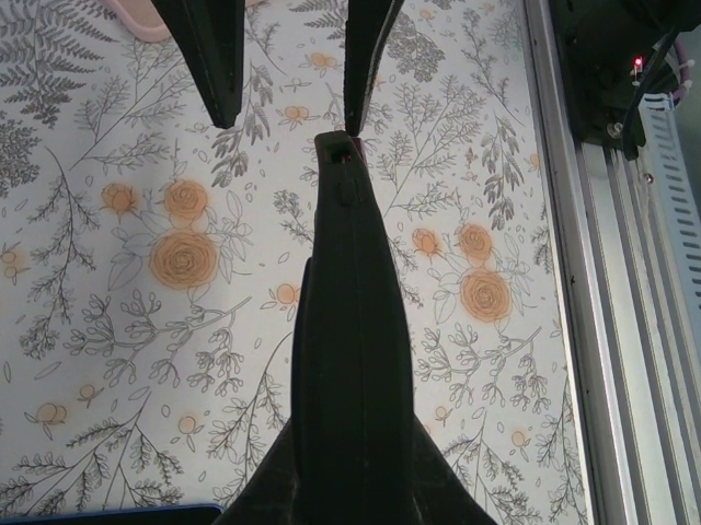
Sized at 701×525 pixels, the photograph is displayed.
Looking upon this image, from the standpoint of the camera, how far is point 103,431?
0.797 feet

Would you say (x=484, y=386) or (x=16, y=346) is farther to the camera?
(x=484, y=386)

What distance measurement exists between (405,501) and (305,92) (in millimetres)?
333

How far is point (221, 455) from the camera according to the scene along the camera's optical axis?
9.99 inches

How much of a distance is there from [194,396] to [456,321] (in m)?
0.17

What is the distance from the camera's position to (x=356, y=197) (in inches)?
3.53

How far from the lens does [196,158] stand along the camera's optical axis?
1.022 ft

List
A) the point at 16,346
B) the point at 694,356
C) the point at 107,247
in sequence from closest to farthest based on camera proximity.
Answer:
1. the point at 16,346
2. the point at 107,247
3. the point at 694,356

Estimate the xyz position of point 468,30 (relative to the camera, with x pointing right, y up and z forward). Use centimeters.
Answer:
(10.6, 21.1, 42.8)

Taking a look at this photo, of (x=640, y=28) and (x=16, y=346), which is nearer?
(x=16, y=346)

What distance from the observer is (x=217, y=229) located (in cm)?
29.8

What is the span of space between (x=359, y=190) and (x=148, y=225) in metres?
0.23

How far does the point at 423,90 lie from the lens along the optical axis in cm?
38.7

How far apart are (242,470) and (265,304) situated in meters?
0.09

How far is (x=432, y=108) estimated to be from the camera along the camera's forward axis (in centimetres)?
38.2

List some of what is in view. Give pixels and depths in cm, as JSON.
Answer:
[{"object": "aluminium rail", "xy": [601, 328], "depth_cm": 34.8}]

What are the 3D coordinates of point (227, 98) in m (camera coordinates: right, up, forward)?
(-0.047, 0.063, 0.181)

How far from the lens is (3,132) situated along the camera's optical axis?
11.14 inches
